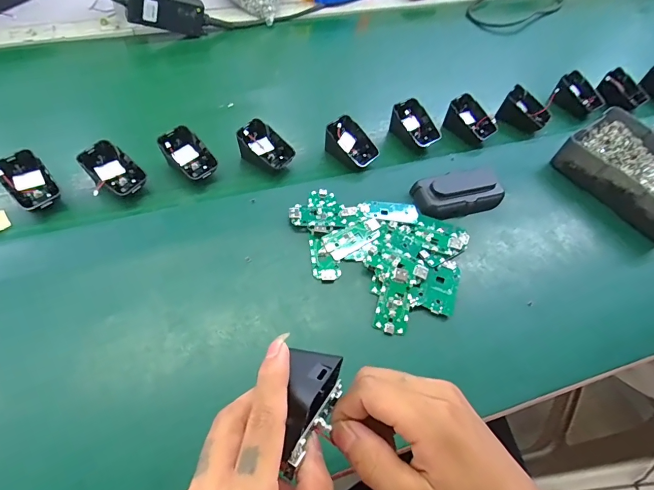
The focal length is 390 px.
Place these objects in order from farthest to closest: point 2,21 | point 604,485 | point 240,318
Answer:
1. point 604,485
2. point 2,21
3. point 240,318

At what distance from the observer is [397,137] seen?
54.3cm

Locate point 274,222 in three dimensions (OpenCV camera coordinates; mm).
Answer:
(-60, -25, 434)

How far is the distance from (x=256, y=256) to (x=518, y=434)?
0.98m

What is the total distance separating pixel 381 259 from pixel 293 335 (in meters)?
0.12

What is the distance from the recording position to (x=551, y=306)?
1.381ft

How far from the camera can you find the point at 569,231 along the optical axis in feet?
1.60

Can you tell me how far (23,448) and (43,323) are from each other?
10.0cm

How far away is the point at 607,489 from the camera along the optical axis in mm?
792

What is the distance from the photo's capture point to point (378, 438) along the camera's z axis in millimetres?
218

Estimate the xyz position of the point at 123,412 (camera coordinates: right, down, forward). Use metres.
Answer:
(-0.170, 0.140, 0.313)

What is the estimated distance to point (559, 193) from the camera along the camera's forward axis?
0.52 meters

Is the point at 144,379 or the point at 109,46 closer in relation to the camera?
the point at 144,379

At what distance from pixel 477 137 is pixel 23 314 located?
0.56m

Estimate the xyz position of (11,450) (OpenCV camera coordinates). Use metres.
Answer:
(-0.245, 0.159, 0.285)

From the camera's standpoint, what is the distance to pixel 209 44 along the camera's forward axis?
689 mm

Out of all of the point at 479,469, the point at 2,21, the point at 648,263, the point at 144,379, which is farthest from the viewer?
the point at 2,21

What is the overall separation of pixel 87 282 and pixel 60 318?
40mm

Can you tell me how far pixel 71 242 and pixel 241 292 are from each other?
0.611 feet

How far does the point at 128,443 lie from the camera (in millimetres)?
302

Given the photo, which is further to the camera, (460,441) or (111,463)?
(111,463)

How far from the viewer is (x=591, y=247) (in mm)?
473

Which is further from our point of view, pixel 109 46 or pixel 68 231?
pixel 109 46
